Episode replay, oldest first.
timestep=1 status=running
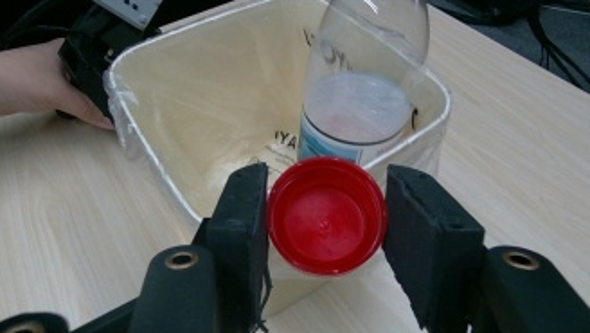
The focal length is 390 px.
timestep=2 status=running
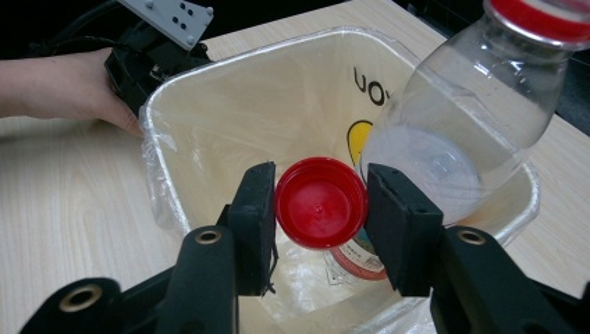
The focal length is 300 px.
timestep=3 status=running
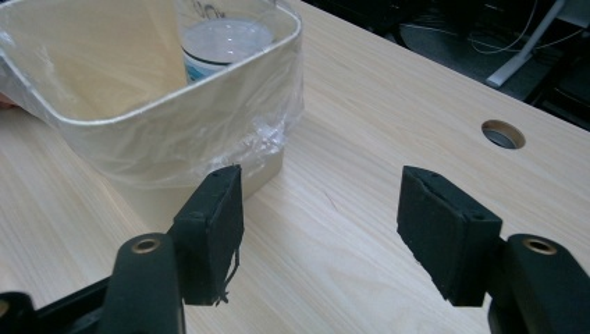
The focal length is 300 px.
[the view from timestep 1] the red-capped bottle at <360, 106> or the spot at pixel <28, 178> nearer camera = the red-capped bottle at <360, 106>
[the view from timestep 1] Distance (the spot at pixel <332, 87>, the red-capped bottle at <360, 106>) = 1.8 cm
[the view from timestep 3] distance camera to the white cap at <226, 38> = 18.0 cm
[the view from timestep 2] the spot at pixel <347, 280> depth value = 24.5 cm
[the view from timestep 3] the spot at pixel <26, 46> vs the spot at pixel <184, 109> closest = the spot at pixel <184, 109>
